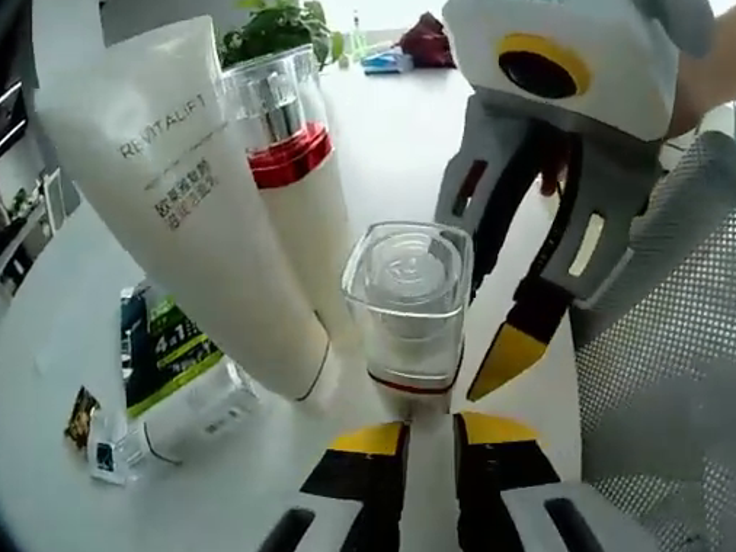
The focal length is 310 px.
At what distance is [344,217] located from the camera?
0.15 metres

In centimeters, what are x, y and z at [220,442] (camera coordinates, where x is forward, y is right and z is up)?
(16.0, -9.9, -10.5)

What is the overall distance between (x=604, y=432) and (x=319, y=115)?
23.4 centimetres

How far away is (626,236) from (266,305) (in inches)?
5.29

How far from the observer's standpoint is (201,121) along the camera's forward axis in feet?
0.23

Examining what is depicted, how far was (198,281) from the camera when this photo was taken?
0.259 feet

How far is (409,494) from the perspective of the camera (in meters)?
0.13

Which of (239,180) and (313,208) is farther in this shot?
(313,208)

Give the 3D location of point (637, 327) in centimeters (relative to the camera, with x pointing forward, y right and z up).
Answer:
(14.1, 17.4, -3.5)

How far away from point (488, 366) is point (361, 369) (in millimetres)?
86

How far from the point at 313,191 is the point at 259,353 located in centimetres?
6.6

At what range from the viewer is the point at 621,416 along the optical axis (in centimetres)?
12.8

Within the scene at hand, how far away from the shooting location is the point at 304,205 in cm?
11.7

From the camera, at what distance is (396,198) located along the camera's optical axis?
303mm

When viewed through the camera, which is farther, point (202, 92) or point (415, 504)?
point (415, 504)

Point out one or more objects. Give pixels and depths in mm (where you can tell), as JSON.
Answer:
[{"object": "white worktop", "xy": [28, 406]}, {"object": "tall white tube", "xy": [188, 202], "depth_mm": 71}, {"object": "red-collared pump bottle", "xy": [290, 173], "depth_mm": 107}, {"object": "potted plant", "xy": [278, 28], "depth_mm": 579}, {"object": "green-labelled sachet", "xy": [166, 362], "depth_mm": 203}, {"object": "small clear-capped bottle", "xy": [406, 304]}]

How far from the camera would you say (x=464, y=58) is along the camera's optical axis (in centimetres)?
7.5

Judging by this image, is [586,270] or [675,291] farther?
[675,291]
